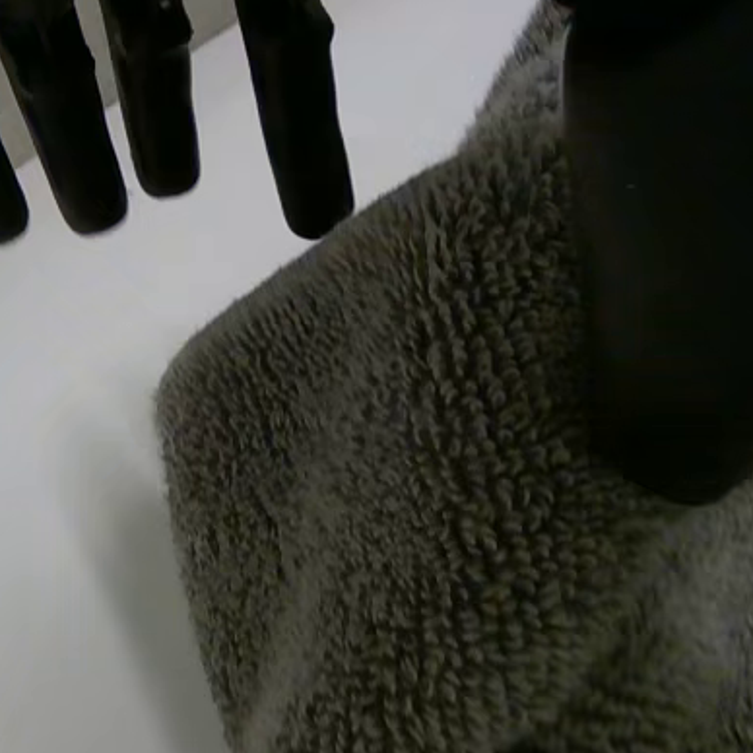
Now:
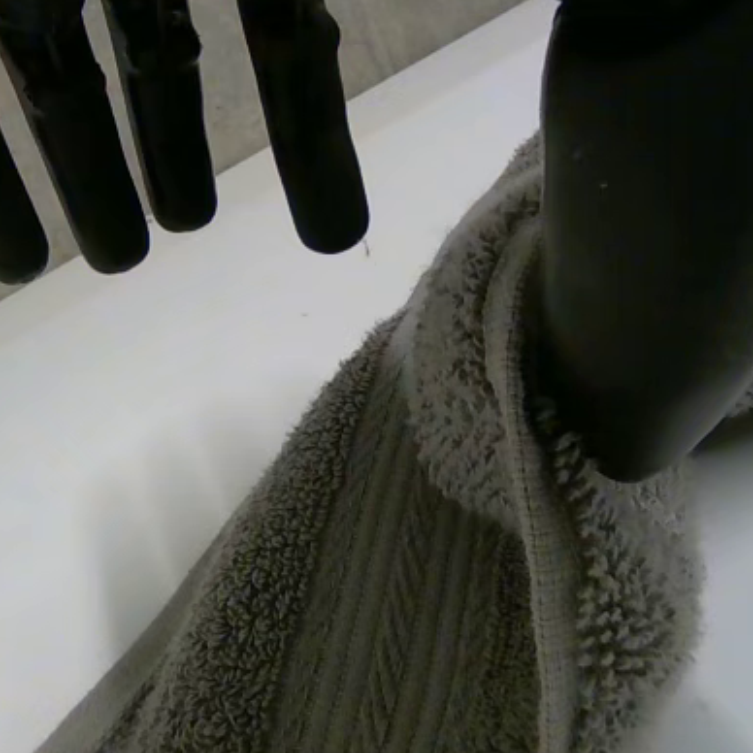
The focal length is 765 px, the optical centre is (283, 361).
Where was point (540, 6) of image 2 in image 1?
hidden
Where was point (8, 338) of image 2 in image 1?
out of view
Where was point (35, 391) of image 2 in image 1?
out of view
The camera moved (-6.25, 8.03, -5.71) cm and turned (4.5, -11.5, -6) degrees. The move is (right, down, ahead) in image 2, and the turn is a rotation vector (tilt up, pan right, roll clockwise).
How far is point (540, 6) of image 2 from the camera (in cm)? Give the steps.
In image 1: hidden, so can't triangulate
Depth ≈ 64.8 cm
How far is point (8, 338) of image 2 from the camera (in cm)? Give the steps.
In image 1: out of view, so can't triangulate
Depth ≈ 52.4 cm
